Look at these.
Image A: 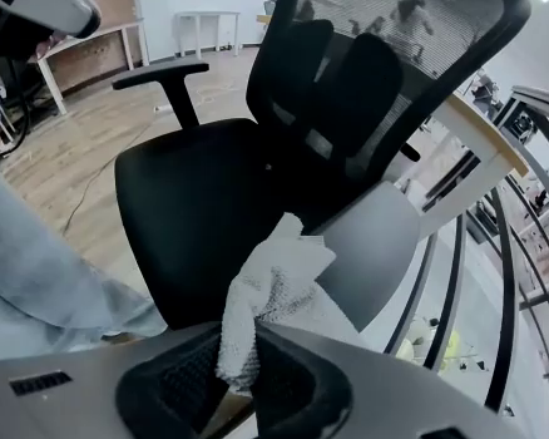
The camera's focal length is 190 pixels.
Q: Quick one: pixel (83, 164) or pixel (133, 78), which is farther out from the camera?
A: Farther: pixel (83, 164)
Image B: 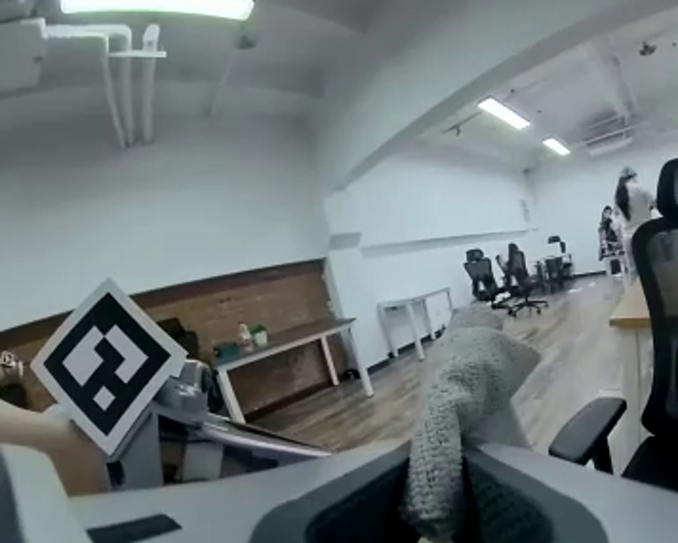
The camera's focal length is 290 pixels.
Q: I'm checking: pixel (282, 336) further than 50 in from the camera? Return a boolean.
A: True
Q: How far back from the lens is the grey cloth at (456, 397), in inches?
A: It's about 3.6 in away.
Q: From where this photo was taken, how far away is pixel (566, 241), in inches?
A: The depth is 185.3 in.
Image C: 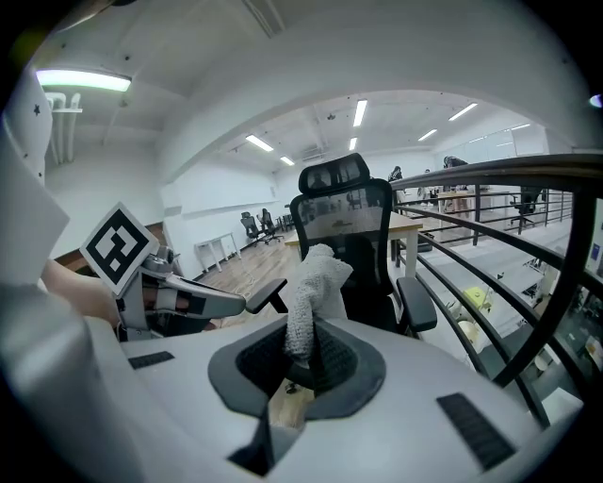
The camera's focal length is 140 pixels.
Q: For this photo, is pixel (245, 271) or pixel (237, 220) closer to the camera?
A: Pixel (245, 271).
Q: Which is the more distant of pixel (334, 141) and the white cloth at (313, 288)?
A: The more distant is pixel (334, 141).
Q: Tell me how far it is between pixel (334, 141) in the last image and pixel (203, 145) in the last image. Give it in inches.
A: Around 201.2 in.
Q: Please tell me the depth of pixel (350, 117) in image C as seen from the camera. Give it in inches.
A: 128.4 in from the camera.
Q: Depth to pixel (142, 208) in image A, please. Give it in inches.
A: I'd say 13.0 in.
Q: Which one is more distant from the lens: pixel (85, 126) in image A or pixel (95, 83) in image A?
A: Pixel (95, 83) in image A is more distant.
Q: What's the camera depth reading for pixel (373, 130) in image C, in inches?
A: I'd say 155.6 in.
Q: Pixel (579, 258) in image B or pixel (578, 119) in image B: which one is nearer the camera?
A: Pixel (578, 119) in image B is the nearer one.
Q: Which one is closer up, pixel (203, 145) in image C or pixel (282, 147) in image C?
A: Pixel (203, 145) in image C is closest.
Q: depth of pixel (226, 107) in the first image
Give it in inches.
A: The camera is 58.5 in from pixel (226, 107) in the first image.
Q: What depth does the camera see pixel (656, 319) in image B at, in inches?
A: 15.4 in from the camera.
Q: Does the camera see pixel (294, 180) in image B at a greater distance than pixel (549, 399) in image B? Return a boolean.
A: True
